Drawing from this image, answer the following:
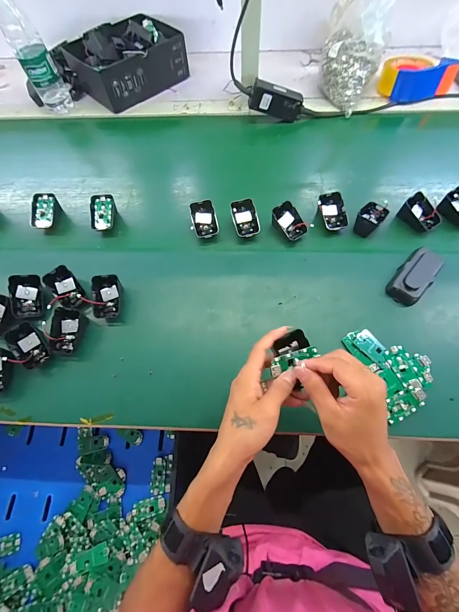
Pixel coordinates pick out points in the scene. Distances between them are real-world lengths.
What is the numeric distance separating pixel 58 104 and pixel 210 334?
729 mm

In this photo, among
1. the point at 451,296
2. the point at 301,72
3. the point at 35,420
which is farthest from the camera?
the point at 301,72

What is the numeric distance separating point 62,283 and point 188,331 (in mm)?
227

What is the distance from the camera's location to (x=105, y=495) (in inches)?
22.35

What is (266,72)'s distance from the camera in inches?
31.20

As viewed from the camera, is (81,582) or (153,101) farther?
(153,101)

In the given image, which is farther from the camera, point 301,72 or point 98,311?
point 301,72

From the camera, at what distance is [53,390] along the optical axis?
17.15 inches

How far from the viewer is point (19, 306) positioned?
46.5 centimetres

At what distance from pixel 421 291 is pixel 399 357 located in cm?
11.8

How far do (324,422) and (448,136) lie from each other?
0.81m

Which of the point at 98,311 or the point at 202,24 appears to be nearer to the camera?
the point at 98,311

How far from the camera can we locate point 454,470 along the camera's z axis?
2.907 ft

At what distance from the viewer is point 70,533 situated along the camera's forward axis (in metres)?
0.54

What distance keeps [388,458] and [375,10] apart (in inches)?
28.88

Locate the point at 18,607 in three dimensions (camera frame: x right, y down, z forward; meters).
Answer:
(-0.374, 0.534, 0.501)

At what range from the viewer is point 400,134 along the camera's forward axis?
2.388 feet

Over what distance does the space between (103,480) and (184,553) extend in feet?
1.25

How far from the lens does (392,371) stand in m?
0.42

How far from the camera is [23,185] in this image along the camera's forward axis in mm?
621

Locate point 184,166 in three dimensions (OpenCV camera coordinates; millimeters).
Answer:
(-159, -495, 1000)

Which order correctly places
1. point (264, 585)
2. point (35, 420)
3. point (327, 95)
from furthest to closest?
1. point (327, 95)
2. point (35, 420)
3. point (264, 585)

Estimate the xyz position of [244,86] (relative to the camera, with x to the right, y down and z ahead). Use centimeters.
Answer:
(3.2, -48.1, 62.1)
